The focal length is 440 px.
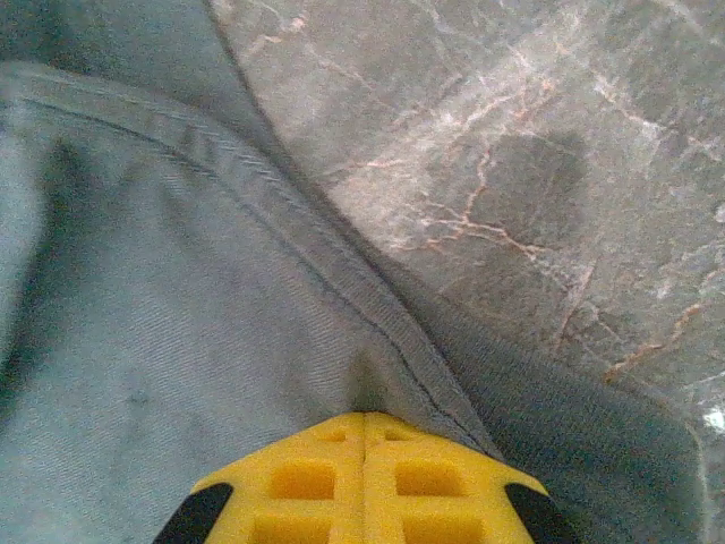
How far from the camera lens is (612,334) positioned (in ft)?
0.263

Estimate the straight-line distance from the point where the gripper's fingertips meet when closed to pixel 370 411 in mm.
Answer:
7

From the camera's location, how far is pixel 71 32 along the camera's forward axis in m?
0.101

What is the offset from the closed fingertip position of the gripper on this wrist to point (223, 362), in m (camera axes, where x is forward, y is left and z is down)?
(0.006, 0.033, -0.014)

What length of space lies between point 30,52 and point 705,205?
0.145 metres

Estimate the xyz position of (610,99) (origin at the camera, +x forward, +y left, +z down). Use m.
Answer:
(0.075, -0.041, -0.029)

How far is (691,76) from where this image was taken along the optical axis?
7.1cm

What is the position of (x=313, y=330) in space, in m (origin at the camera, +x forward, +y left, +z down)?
(0.092, 0.011, 0.013)

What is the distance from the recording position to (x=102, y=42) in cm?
10.0

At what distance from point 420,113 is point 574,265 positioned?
40 millimetres

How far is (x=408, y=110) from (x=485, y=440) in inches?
2.52

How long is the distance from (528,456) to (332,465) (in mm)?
42

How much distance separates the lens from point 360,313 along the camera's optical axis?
0.289 feet

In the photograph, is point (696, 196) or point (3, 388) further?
point (3, 388)

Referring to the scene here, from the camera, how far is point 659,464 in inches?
3.18

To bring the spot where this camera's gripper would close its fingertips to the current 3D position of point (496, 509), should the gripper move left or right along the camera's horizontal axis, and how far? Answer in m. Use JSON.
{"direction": "right", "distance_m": 0.017}

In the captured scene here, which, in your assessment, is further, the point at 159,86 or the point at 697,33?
the point at 159,86

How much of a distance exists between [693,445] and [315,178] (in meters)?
0.087

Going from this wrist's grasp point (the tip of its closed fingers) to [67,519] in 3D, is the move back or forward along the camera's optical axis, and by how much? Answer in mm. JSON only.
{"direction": "forward", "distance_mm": 24}

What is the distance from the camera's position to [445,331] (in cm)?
8.9

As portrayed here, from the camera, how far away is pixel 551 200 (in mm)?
80

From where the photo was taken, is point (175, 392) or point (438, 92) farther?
point (175, 392)

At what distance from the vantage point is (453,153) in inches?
3.27

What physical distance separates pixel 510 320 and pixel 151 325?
0.080 metres

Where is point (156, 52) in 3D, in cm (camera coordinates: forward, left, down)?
(9.7, 4.6, -4.7)
